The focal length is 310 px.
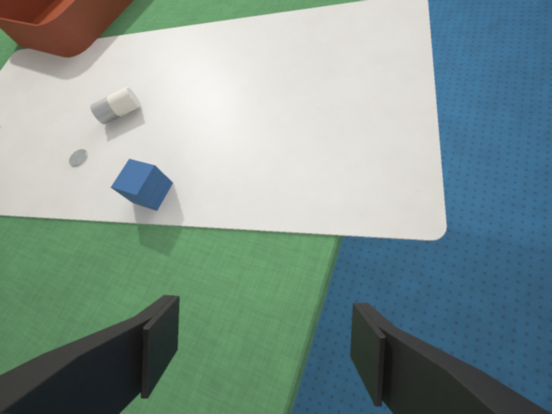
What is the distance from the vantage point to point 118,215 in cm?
32.0

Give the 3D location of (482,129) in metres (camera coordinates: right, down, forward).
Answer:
(0.647, -0.244, 0.971)

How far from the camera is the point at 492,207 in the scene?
86.0 centimetres

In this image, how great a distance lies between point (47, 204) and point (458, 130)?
108.1cm

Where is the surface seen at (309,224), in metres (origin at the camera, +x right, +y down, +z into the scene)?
(0.029, 0.015, 0.266)

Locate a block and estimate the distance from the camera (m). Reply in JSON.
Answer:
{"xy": [142, 184], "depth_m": 0.286}

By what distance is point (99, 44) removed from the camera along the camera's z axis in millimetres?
481

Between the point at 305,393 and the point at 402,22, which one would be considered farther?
the point at 305,393

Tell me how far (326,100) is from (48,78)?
0.435 meters

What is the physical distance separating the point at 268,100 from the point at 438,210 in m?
0.207

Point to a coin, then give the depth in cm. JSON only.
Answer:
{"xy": [78, 157], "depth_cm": 37.2}

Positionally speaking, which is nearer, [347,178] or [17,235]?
[347,178]

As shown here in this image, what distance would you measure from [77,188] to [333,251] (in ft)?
0.973

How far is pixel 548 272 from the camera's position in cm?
76.1

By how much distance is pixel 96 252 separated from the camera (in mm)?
308

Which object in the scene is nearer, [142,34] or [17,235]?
[17,235]

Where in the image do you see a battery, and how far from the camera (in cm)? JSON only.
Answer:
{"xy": [115, 106], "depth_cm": 37.0}

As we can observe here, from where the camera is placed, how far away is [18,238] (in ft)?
1.122

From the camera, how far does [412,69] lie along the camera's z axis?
1.030 feet

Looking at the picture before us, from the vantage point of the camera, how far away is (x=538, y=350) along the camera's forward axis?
0.700 meters
